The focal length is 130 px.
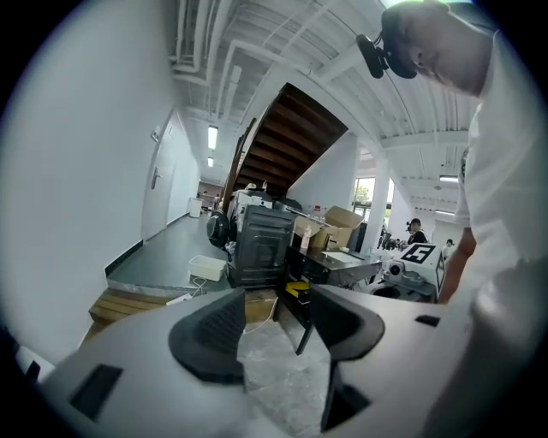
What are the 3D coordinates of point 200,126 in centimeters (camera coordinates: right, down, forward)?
(-193.9, -243.5, 259.8)

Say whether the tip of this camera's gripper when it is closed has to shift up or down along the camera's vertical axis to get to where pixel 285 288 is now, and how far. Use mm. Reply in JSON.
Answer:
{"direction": "down", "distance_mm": 623}

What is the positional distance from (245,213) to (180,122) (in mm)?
2423

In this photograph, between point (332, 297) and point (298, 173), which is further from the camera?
point (298, 173)

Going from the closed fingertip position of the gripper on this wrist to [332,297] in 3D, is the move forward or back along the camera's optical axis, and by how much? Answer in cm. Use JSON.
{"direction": "back", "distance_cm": 4.0}

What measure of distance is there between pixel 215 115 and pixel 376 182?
3333 mm

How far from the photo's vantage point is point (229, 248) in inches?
52.35

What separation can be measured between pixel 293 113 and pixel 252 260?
84.42 inches

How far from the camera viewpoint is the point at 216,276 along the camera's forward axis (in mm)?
1199

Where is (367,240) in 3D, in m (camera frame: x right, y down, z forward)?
(1.788, 0.394, 2.211)

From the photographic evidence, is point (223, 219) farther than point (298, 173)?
No

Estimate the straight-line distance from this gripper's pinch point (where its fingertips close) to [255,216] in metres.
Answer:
1.02

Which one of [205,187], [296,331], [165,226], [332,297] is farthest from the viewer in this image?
[205,187]

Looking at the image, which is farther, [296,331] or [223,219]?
[223,219]

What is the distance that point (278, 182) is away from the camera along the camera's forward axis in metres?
2.98

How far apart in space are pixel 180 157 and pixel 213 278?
9.402 ft

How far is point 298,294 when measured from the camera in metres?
1.14

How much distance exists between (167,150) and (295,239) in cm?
251.6

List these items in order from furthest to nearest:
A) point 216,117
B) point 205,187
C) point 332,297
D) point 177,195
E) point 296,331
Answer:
point 205,187 > point 177,195 > point 216,117 > point 296,331 > point 332,297

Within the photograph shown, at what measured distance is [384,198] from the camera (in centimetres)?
201.4

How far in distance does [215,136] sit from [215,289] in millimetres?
3102

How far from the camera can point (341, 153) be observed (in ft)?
6.51

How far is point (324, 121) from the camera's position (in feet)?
5.54

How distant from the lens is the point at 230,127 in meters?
2.66

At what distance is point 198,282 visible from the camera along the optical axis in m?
1.10

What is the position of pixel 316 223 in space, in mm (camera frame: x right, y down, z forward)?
(421, 31, 1325)

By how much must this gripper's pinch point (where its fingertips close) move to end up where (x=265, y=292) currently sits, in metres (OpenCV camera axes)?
(-0.127, 0.708, 1.141)
